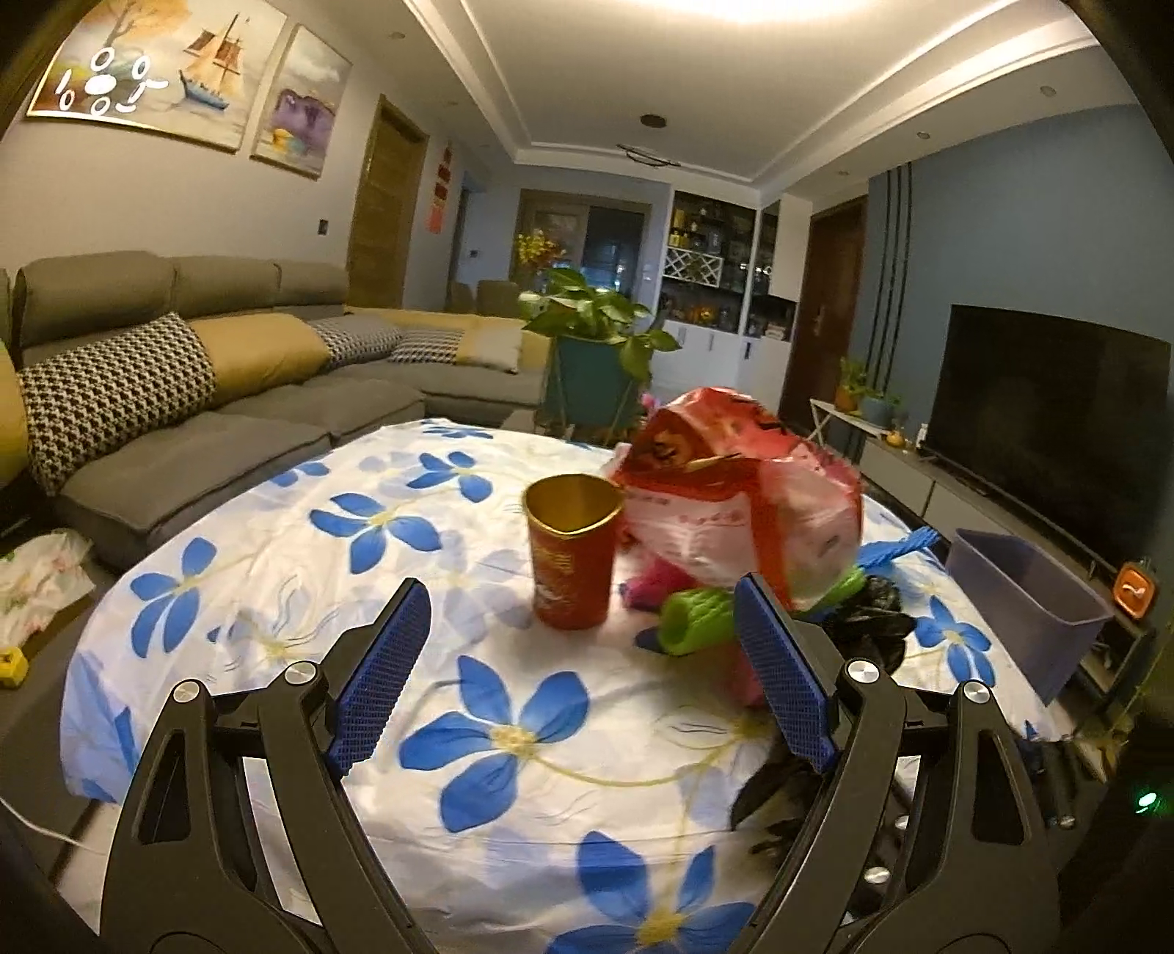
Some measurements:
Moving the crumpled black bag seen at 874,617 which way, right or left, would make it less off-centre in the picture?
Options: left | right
left
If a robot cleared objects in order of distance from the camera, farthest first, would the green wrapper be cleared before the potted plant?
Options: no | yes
no
